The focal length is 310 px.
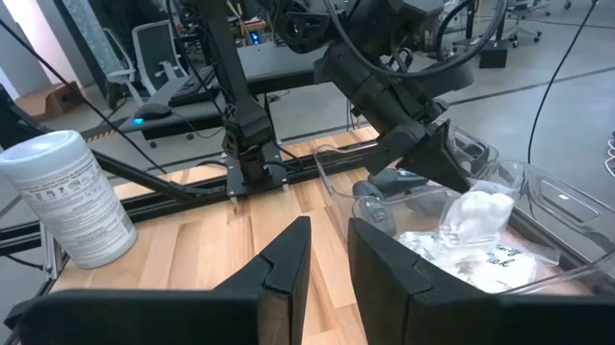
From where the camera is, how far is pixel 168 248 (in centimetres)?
53.9

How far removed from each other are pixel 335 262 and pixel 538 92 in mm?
3430

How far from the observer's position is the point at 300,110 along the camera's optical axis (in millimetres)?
3453

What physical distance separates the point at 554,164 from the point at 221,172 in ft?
7.269

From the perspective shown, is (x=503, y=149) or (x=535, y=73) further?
(x=535, y=73)

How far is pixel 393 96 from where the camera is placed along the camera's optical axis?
12.71 inches

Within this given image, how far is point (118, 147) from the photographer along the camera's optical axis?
319.8cm

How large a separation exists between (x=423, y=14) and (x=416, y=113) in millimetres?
93

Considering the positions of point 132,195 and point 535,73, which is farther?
point 535,73

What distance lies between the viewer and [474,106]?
9.651ft

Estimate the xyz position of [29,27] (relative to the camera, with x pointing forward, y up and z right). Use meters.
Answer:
(4.102, 1.934, -3.699)

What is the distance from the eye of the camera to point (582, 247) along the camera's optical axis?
37.4 cm

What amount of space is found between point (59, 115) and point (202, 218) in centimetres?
532.3

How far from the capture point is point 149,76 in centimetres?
302.1

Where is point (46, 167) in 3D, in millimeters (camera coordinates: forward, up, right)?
(429, 7, -365)

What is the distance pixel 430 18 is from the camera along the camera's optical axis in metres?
0.281

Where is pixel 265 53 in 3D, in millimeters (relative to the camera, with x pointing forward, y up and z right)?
(1170, 448, -159)

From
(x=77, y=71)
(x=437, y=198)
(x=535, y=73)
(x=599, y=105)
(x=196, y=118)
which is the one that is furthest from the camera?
(x=77, y=71)

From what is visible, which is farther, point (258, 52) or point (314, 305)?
point (258, 52)

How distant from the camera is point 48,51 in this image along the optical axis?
14.075ft

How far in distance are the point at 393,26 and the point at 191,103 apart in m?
0.877

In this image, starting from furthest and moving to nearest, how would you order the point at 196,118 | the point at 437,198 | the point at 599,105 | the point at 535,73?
the point at 535,73
the point at 599,105
the point at 196,118
the point at 437,198

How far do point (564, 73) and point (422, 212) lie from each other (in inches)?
153.90
